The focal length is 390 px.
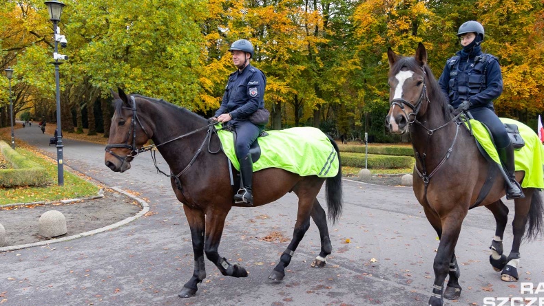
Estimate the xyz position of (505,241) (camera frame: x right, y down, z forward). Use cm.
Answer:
(421, 159, 704)

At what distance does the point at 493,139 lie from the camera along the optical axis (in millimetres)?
4755

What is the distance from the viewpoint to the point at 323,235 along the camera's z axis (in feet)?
19.8

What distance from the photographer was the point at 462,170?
440 cm

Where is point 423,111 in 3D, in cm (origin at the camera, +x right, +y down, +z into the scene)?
(164, -45, 420)

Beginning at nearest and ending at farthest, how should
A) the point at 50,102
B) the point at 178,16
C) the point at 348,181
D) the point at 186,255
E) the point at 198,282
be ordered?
the point at 198,282 → the point at 186,255 → the point at 348,181 → the point at 178,16 → the point at 50,102

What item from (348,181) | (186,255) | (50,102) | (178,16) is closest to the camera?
(186,255)

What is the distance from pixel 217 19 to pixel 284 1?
564cm

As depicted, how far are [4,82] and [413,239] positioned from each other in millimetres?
26685

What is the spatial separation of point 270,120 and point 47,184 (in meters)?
31.6

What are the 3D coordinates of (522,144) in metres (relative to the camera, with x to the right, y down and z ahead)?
(3.28, -0.12, 5.08)

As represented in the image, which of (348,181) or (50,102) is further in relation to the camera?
(50,102)

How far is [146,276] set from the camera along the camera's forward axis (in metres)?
5.60

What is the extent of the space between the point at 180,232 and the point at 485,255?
18.3ft

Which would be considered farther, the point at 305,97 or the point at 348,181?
the point at 305,97

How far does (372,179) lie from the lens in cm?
1594

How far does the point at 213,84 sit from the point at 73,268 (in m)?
21.5

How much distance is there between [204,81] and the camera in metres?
26.0

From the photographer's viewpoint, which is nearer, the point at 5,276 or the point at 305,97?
the point at 5,276

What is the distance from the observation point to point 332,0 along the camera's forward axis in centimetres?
2919

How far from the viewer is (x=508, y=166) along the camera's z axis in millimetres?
4916

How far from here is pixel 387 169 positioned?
1819 cm

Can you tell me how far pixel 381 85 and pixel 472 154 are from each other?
1015 inches
